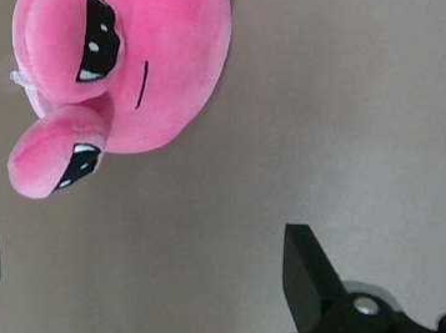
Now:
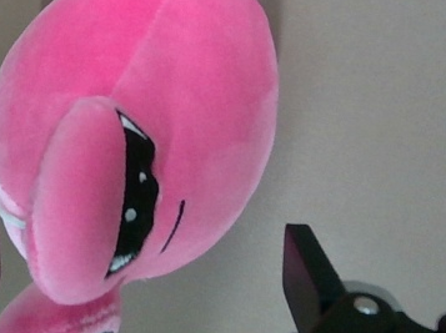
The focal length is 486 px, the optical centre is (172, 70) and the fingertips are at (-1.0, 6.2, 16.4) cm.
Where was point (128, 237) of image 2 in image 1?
[93, 61]
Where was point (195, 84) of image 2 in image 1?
out of view
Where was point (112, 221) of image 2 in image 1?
[77, 40]
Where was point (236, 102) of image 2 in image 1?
out of view
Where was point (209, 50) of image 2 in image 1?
out of view
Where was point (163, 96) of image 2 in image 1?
out of view
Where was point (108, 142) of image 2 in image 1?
out of view
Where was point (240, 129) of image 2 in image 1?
[187, 10]
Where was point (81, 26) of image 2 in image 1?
out of view
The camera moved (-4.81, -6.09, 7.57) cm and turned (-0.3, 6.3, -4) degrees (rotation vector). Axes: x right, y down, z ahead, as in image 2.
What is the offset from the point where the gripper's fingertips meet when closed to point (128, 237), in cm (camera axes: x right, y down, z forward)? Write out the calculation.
Match in image 1: (93, 61)
Lens distortion: small
Corrected for the turn = (93, 61) rotated by (0.3, -6.3, 4) degrees = (38, 51)
Shift in y = 51 - 237 = -186 px
Pixels from centre = 51 - 70 = -19 px
Depth = (focal length · move down - pixels from centre · move ahead) / shift = (486 · (-6.09) - (-19) · 7.57) / (-186) = (-2959.74 - (-143.83)) / (-186) = -2815.91 / (-186) = 15.1 cm
Right of the camera = (x - centre x) · depth / focal length = (128 - 172) · 15.1 / 486 = -1.4 cm
Down from the camera = (y - centre y) · depth / focal length = (237 - 70) · 15.1 / 486 = 5.2 cm
From the fingertips = (right, down, depth) - fingertips = (-1.4, 5.2, 15.1) - (-1.0, 6.2, 16.4) = (-0.4, -1.0, -1.3) cm
Between the fingers? maybe
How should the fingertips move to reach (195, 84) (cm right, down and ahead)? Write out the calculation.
Match in image 1: out of view, so can't triangulate
Depth by eye ≈ 19.3 cm
Right of the camera = (x - centre x) · depth / focal length = (195 - 172) · 19.3 / 486 = 0.9 cm
Down from the camera = (y - centre y) · depth / focal length = (84 - 70) · 19.3 / 486 = 0.6 cm
From the fingertips = (right, down, depth) - fingertips = (0.9, 0.6, 19.3) - (-1.0, 6.2, 16.4) = (1.9, -5.6, 2.9) cm
Between the fingers? no
